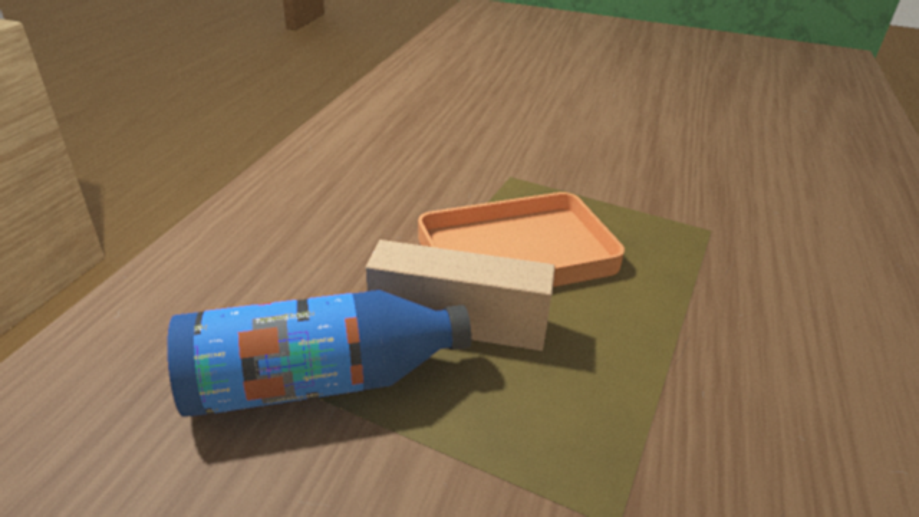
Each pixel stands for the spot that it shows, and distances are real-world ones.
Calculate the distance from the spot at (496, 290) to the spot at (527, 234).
15 centimetres
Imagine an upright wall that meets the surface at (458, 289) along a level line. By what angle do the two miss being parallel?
0°
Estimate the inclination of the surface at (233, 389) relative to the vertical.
7°
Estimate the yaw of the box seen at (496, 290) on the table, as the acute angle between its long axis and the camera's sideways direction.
10°
